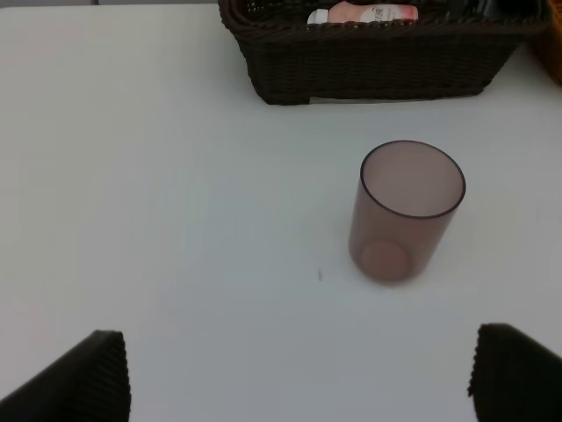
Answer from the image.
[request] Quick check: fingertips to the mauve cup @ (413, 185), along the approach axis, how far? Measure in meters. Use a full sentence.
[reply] Moving straight along its axis, the tool tip reaches the level of the mauve cup @ (413, 185) after 0.263 meters.
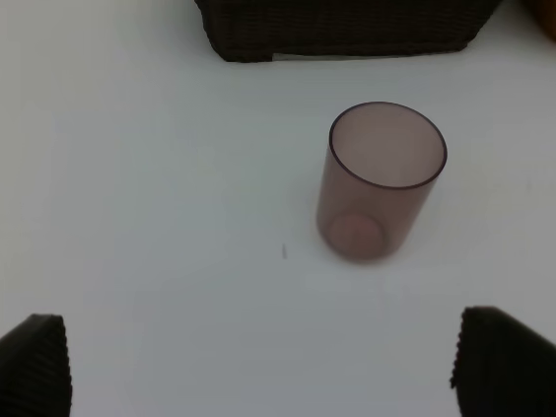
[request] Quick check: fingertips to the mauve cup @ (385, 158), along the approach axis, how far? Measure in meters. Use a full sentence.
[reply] Moving straight along its axis, the tool tip reaches the level of the mauve cup @ (385, 158) after 0.266 meters.
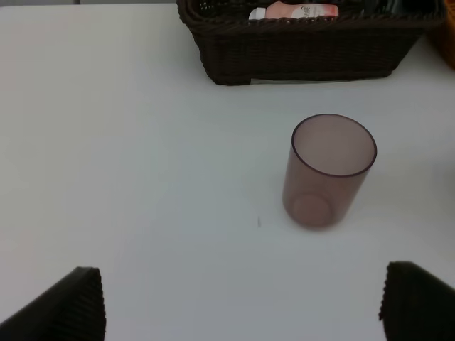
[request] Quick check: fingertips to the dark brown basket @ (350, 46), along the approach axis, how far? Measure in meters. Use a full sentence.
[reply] Moving straight along its axis, the tool tip reaches the level of the dark brown basket @ (350, 46) after 0.404 meters.
